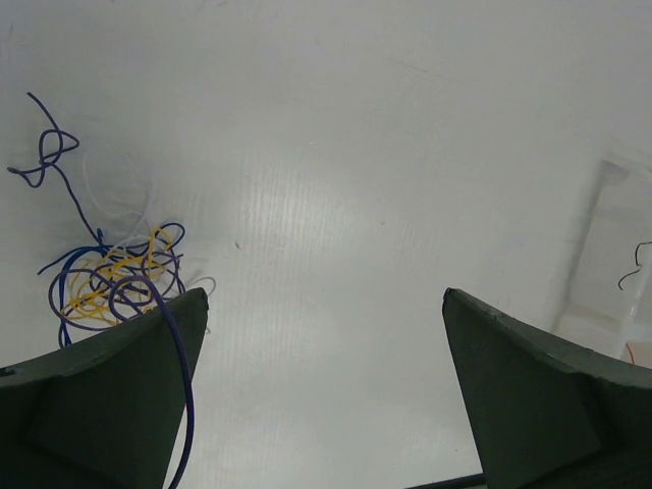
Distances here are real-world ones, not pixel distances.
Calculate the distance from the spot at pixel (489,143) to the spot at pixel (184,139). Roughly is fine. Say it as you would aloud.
Twenty-nine centimetres.
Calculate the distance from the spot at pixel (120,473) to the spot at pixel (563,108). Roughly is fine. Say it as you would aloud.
Fifty centimetres.
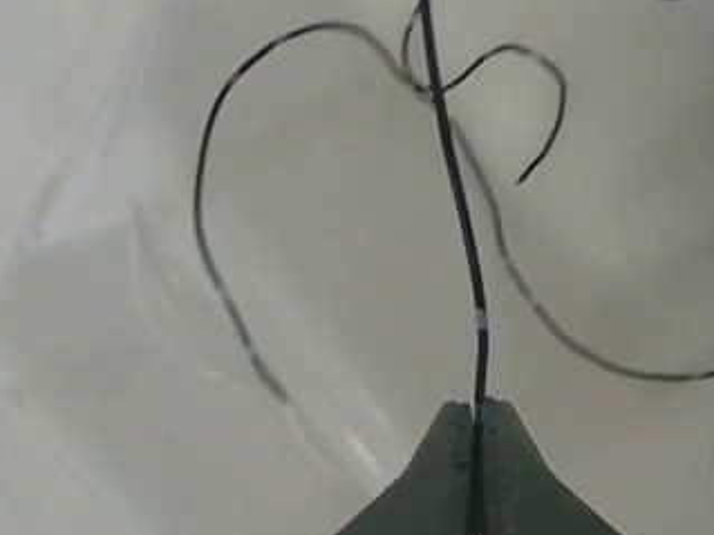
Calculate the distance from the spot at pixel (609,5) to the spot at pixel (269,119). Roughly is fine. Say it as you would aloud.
Eleven centimetres.
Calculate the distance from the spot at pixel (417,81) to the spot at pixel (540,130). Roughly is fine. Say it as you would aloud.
Four centimetres.
